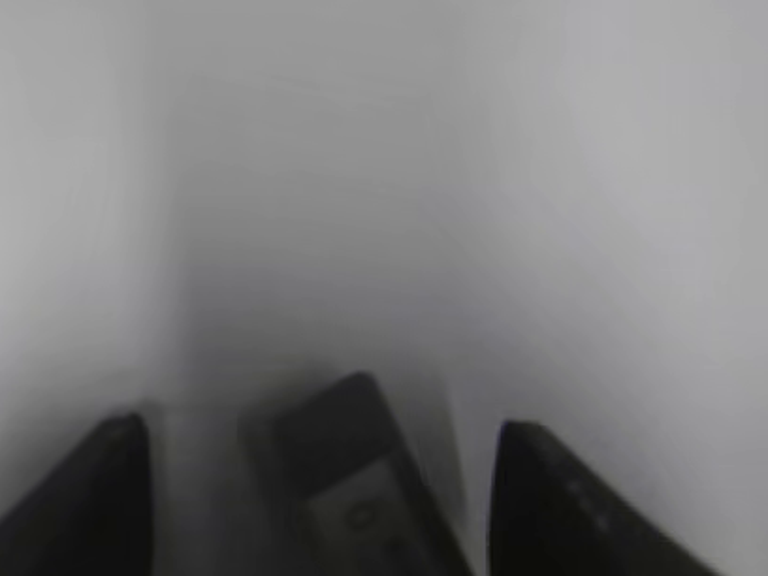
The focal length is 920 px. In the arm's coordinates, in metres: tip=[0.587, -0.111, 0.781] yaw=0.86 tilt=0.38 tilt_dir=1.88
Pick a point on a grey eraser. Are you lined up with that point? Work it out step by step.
Grey eraser: pixel (381, 548)
Where the gripper would land: (318, 514)
Gap right in the image ≈ 0.007 m
Gap up in the image ≈ -0.003 m
Image right, in the arm's axes = (cos(yaw), sin(yaw)) = (cos(0.86), sin(0.86)) = (0.652, 0.758)
Image up, in the arm's axes = (-sin(yaw), cos(yaw)) = (-0.758, 0.652)
Move = gap right · image right + gap up · image up = 0.007 · (0.652, 0.758) + (-0.003) · (-0.758, 0.652) = (0.007, 0.003) m
Goal = tip + move = (0.587, -0.111) + (0.007, 0.003) = (0.594, -0.108) m
Distance to move = √(0.007² + 0.003²) = 0.008 m
Lined up (within 0.02 m)? 0.008 < 0.02, so yes
